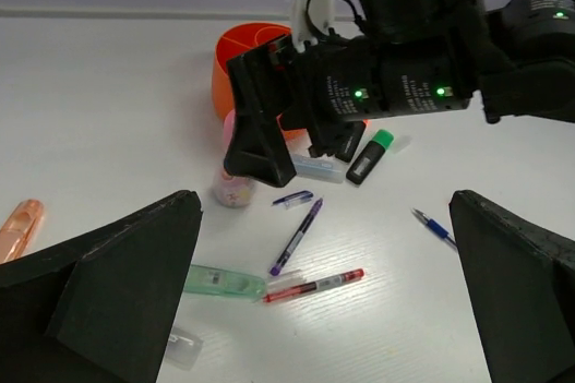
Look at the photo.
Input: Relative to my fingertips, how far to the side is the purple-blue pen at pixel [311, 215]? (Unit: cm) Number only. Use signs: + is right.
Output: -2.7
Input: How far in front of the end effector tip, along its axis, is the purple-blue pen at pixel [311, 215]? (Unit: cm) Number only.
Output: 17.5
